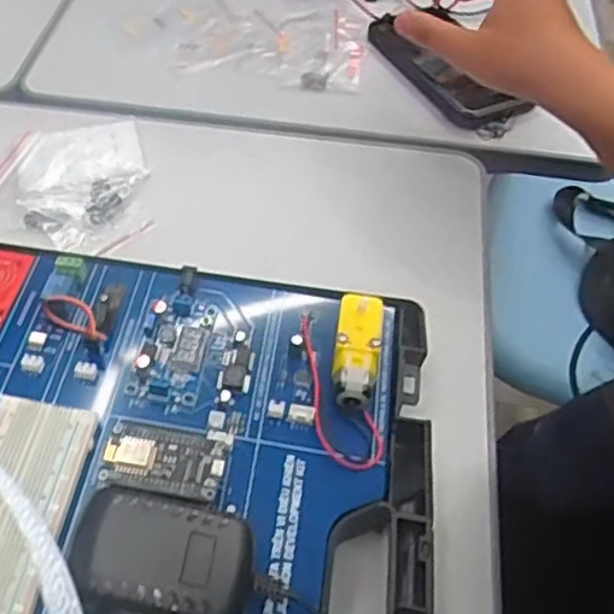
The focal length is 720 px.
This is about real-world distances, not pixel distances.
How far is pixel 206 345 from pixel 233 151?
206 millimetres

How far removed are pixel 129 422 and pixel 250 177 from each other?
23.3 centimetres

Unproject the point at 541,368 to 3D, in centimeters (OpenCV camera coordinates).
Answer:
(23.1, 6.0, 76.8)

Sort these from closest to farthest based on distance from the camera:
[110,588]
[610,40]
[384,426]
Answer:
[110,588] < [384,426] < [610,40]

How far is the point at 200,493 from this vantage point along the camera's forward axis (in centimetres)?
33.8

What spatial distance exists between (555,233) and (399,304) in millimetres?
508

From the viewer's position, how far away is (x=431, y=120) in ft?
1.90

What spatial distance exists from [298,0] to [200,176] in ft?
0.79

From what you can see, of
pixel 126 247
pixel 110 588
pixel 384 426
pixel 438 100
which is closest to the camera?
pixel 110 588

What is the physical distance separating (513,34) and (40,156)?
1.097ft

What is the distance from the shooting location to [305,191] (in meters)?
0.53

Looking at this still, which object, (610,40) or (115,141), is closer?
(115,141)

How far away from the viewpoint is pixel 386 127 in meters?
0.57

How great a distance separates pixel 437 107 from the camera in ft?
1.91

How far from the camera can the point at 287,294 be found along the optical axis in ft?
1.38

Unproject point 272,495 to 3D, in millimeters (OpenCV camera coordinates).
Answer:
(-19, 92, 357)

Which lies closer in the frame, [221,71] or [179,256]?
[179,256]

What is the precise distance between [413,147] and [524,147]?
81 millimetres

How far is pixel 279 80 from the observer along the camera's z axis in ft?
1.95

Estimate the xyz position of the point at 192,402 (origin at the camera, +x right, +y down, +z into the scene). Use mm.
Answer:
(-62, 50, 380)

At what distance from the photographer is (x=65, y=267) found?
412 millimetres

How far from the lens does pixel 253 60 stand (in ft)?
1.99

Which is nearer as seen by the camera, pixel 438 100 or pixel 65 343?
pixel 65 343
